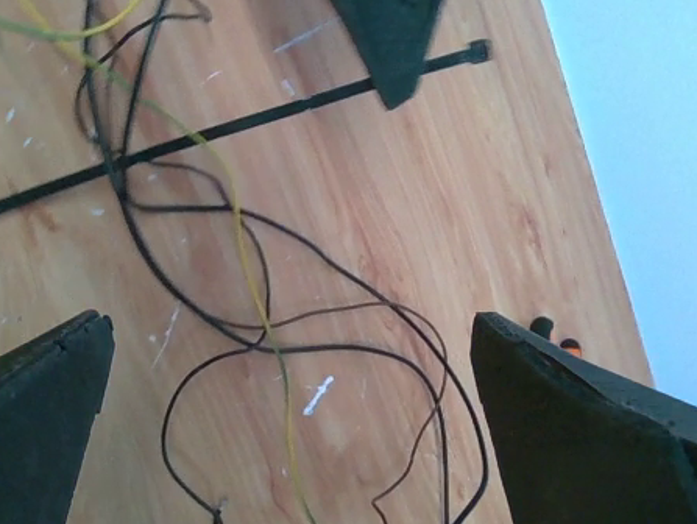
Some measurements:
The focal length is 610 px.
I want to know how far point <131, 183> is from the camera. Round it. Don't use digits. Nine inches
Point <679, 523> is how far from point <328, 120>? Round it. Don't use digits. Eleven inches
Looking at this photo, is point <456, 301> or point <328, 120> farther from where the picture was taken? Point <456, 301>
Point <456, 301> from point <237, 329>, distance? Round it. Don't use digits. Seven inches
